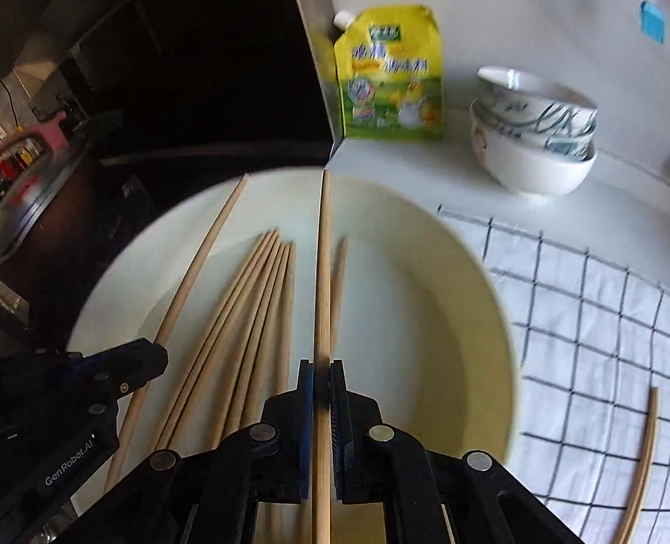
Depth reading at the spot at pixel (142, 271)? Around 0.226 m.
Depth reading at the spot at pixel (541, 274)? Around 0.218 m.
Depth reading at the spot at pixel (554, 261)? Around 0.216 m.
